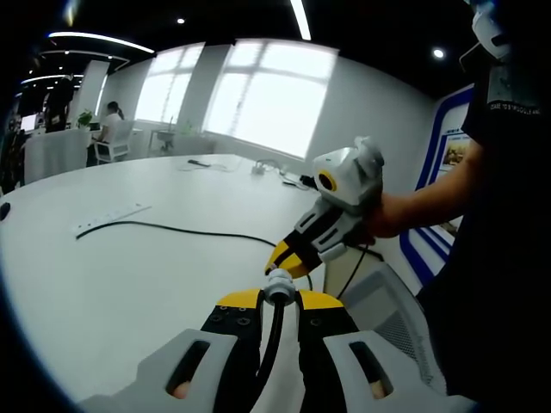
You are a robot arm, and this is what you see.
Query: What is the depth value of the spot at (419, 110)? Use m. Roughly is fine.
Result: 1.6 m
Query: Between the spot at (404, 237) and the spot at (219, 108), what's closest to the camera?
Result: the spot at (404, 237)
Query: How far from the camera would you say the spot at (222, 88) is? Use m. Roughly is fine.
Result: 2.4 m
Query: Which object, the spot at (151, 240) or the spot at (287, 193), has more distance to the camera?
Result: the spot at (287, 193)
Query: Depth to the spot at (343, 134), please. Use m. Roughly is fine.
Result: 2.1 m
